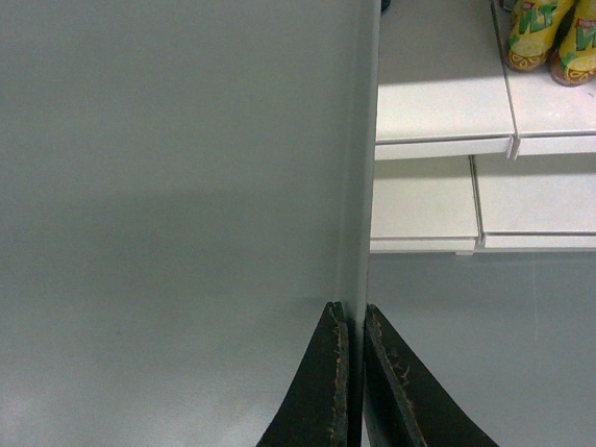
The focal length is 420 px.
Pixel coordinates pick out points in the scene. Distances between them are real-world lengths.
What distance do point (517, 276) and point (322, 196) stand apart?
2.989 feet

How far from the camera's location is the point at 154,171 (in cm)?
12.9

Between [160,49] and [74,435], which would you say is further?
[160,49]

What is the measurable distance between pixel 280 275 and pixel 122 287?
4.7 centimetres

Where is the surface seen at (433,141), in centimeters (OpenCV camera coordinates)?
(20.5, -12.4, 62.6)

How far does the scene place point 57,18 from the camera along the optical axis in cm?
17.5

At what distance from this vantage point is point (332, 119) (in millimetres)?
133

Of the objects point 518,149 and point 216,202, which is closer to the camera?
point 216,202

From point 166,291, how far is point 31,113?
0.096m

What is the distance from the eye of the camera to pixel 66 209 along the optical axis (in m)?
0.141

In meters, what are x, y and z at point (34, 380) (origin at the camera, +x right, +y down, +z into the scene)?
(-0.076, 0.046, 0.122)

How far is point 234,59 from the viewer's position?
0.460ft

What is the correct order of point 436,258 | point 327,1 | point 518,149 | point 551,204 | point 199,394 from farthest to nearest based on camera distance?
point 436,258 → point 551,204 → point 518,149 → point 327,1 → point 199,394

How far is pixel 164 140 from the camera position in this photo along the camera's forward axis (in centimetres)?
13.1

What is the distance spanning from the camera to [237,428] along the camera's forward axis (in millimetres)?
105

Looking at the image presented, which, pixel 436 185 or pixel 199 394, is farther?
pixel 436 185

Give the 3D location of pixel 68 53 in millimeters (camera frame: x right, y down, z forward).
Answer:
(-90, -67, 165)

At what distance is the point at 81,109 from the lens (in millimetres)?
151

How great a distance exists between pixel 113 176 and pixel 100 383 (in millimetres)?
63

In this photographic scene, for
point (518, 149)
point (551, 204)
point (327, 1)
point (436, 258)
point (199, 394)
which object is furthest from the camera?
point (436, 258)

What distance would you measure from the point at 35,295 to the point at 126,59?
0.087 m

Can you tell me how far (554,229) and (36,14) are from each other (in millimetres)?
868

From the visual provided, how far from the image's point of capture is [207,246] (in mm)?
124
